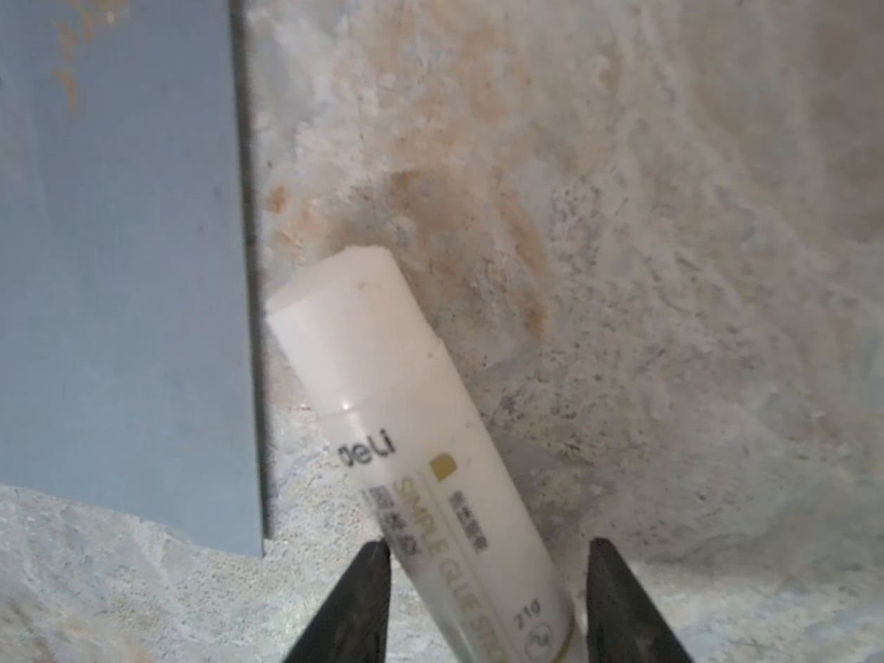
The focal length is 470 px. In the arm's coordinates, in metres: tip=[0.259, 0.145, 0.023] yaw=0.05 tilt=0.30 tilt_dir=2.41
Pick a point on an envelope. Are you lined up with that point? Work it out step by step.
Envelope: at (44, 172)
Going straight down, the gripper lands at: (471, 570)
Error right in the image ≈ -0.091 m
Error up in the image ≈ 0.073 m
Image right, in the arm's axes = (cos(yaw), sin(yaw)) = (cos(0.05), sin(0.05)) = (0.999, 0.050)
Image up, in the arm's axes = (-sin(yaw), cos(yaw)) = (-0.050, 0.999)
Move = error right × image right + error up × image up = -0.091 × (0.999, 0.050) + 0.073 × (-0.050, 0.999) = (-0.095, 0.068) m
New position = tip + move = (0.259, 0.145) + (-0.095, 0.068) = (0.164, 0.213) m
Distance to move = √((-0.095)² + 0.068²) = 0.117 m
Lined up (within 0.02 m)? 0.117 ≥ 0.02, so no
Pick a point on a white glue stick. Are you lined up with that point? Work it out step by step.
White glue stick: at (417, 451)
Going straight down, the gripper lands at: (471, 570)
Error right in the image ≈ -0.005 m
Error up in the image ≈ 0.031 m
Image right, in the arm's axes = (cos(yaw), sin(yaw)) = (cos(0.05), sin(0.05)) = (0.999, 0.050)
Image up, in the arm's axes = (-sin(yaw), cos(yaw)) = (-0.050, 0.999)
Move = error right × image right + error up × image up = -0.005 × (0.999, 0.050) + 0.031 × (-0.050, 0.999) = (-0.007, 0.031) m
New position = tip + move = (0.259, 0.145) + (-0.007, 0.031) = (0.252, 0.176) m
Distance to move = √((-0.007)² + 0.031²) = 0.032 m
Lined up (within 0.02 m)? 0.032 ≥ 0.02, so no
